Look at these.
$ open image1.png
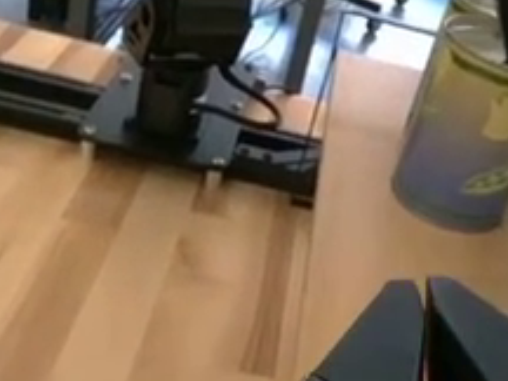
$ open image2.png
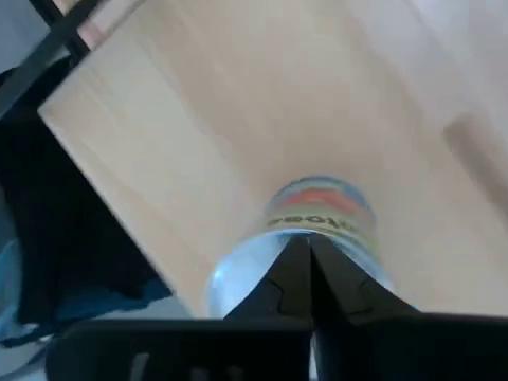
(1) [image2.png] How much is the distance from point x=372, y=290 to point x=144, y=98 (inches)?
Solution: about 7.8 inches
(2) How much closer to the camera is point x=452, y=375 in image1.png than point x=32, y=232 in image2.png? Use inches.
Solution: 20.5 inches
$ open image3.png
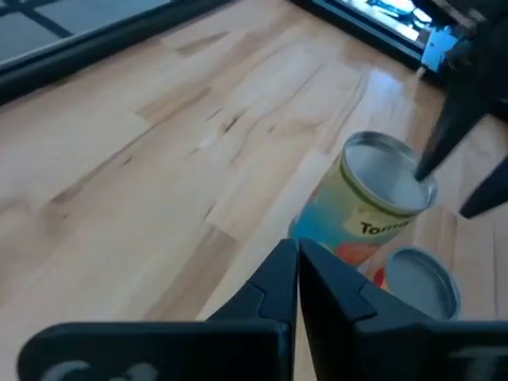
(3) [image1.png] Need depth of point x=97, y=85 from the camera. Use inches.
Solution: about 28.4 inches
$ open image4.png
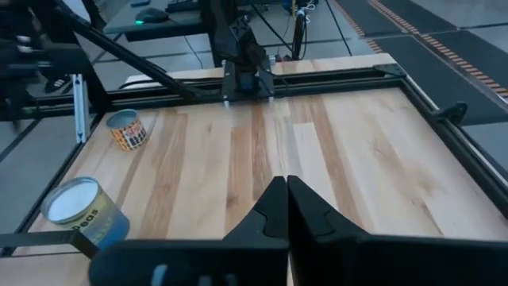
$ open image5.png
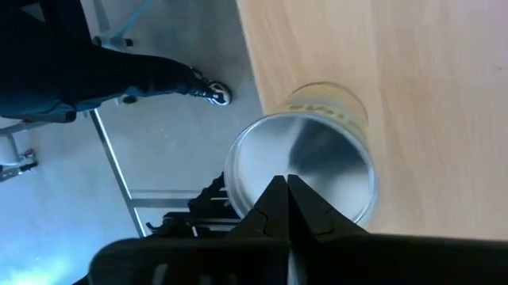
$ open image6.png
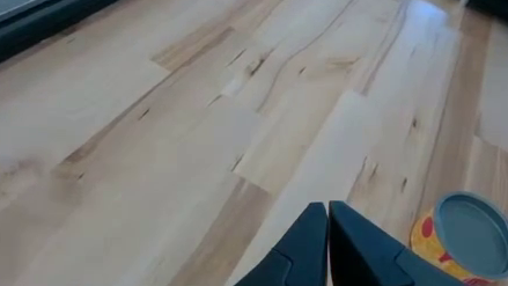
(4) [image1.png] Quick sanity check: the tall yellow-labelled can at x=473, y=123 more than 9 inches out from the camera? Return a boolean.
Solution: true
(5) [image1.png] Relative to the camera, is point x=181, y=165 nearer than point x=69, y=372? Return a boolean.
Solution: false
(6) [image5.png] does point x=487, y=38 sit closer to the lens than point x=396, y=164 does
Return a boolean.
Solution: true
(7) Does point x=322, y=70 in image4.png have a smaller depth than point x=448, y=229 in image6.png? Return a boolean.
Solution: false
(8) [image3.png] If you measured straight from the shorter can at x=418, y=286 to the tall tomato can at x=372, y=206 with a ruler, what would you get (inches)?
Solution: about 4.0 inches
